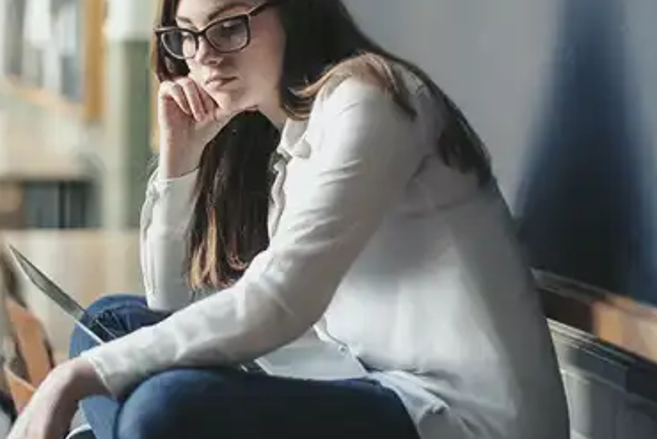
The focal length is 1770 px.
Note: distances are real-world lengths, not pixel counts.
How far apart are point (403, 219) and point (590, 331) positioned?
0.34 meters

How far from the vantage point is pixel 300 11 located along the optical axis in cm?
228

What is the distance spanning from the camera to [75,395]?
1958 millimetres

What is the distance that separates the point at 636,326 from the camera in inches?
85.3

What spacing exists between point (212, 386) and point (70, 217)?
20.8 feet

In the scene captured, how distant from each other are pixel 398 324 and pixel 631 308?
11.5 inches

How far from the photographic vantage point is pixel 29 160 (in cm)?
839

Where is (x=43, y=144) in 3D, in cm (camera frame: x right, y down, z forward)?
(-153, -40, 942)

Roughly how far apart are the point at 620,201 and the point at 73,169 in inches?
236

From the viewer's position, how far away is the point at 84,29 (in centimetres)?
824

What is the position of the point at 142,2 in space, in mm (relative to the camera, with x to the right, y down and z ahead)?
(-743, -868, 7051)

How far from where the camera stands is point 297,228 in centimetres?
200

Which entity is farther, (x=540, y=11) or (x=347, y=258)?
(x=540, y=11)

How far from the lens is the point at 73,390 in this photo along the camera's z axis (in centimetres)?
196

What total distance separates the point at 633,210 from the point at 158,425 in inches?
28.0

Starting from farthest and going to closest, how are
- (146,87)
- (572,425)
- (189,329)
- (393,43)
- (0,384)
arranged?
1. (146,87)
2. (0,384)
3. (393,43)
4. (572,425)
5. (189,329)

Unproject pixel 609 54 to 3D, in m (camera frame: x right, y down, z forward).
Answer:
(0.36, -0.21, 2.29)

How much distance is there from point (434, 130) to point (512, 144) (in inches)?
22.6

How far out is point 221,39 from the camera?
2.26 m

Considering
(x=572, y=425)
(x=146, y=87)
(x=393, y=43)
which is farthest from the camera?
(x=146, y=87)

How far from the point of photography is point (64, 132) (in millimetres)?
9849

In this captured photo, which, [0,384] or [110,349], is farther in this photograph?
[0,384]
